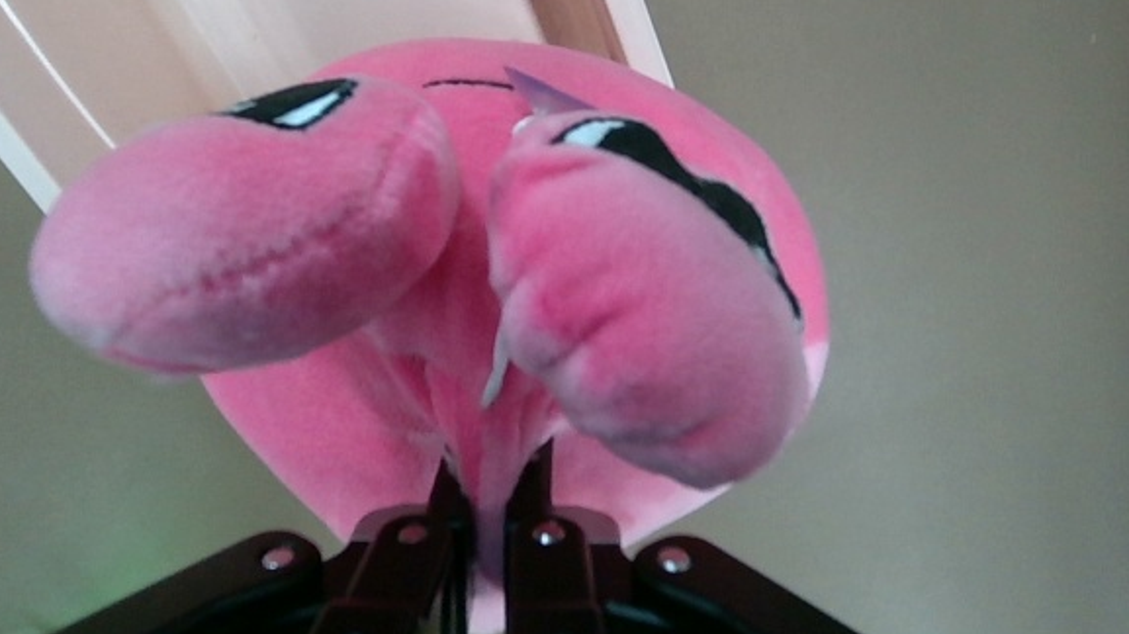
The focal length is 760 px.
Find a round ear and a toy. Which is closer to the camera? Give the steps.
Round ear: pixel (243, 235), depth ≈ 9.8 cm
Toy: pixel (464, 251), depth ≈ 13.0 cm
Comparison: 9.8 < 13.0
Closer: round ear
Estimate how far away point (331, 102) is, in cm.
11.7
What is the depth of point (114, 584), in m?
0.569
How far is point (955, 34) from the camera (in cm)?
42.6
